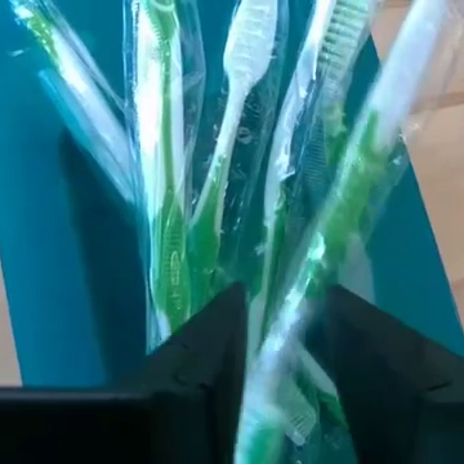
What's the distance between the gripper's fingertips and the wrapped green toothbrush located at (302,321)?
0.2 in
